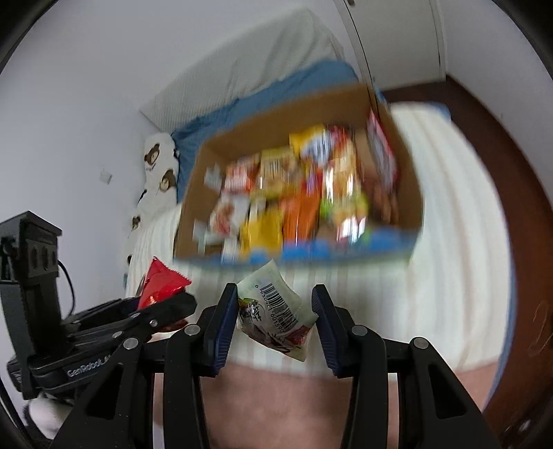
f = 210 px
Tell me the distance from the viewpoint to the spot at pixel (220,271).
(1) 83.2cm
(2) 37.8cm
2
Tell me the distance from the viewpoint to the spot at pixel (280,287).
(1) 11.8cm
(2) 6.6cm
1
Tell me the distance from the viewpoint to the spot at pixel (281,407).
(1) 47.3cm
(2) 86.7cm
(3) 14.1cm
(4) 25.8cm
4
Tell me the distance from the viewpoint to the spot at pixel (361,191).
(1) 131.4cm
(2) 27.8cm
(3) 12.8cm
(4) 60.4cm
2
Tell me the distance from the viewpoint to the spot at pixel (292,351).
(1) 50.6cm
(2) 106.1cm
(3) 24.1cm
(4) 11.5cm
4
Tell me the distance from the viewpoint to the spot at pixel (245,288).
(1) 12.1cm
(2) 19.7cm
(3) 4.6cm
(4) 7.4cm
1
